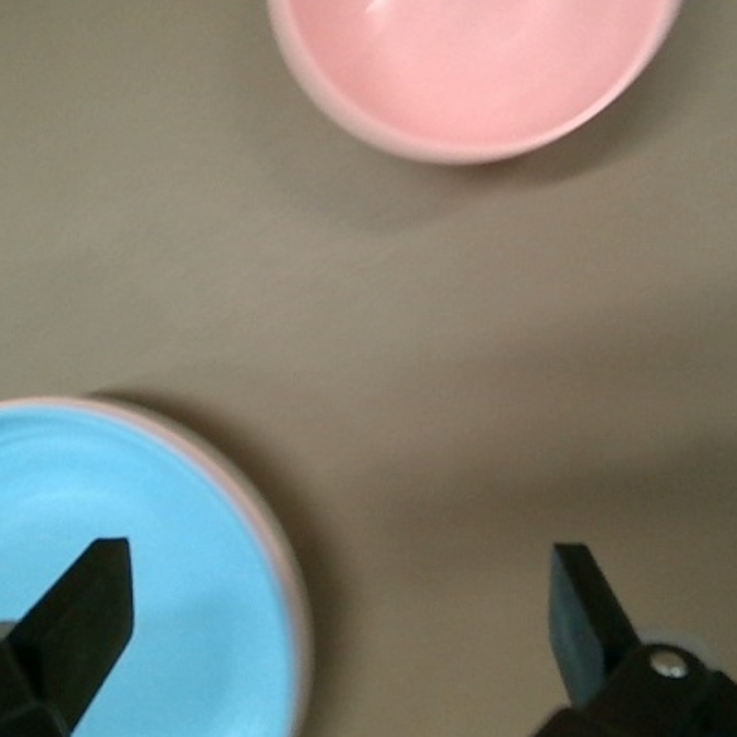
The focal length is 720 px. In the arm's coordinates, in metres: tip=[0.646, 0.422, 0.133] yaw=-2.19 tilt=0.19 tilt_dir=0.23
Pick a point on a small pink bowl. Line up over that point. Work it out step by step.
Small pink bowl: at (467, 4)
Going straight down, the gripper lands at: (413, 448)
Error right in the picture: about 0.025 m
Error up in the picture: about 0.176 m
Picture right, in the arm's axes = (cos(yaw), sin(yaw)) = (cos(-2.19), sin(-2.19)) = (-0.580, -0.814)
Picture up, in the arm's axes = (-sin(yaw), cos(yaw)) = (0.814, -0.580)
Move = error right * picture right + error up * picture up = 0.025 * (-0.580, -0.814) + 0.176 * (0.814, -0.580) = (0.129, -0.122) m
Goal = tip + move = (0.646, 0.422) + (0.129, -0.122) = (0.775, 0.300) m
Length of the move = sqrt(0.129^2 + (-0.122)^2) = 0.178 m
Already lined up (within 0.02 m)? 0.178 >= 0.02, so no
